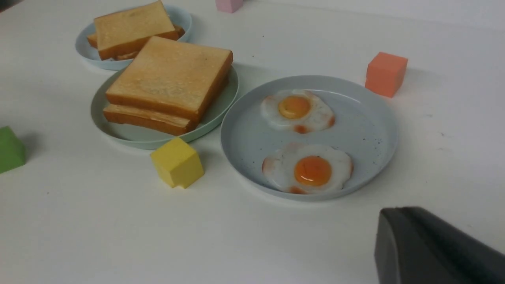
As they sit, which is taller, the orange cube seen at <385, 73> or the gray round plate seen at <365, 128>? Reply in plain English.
The orange cube is taller.

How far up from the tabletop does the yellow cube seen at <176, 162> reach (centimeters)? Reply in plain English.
It's 3.6 cm tall.

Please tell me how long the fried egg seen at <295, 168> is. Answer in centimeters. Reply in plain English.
9.0 cm end to end.

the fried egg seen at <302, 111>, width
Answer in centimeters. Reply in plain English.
I'd estimate 8.6 cm.

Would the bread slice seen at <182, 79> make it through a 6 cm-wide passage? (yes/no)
no

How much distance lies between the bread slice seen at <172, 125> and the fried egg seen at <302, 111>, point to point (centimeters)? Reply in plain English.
That's roughly 15.1 cm.

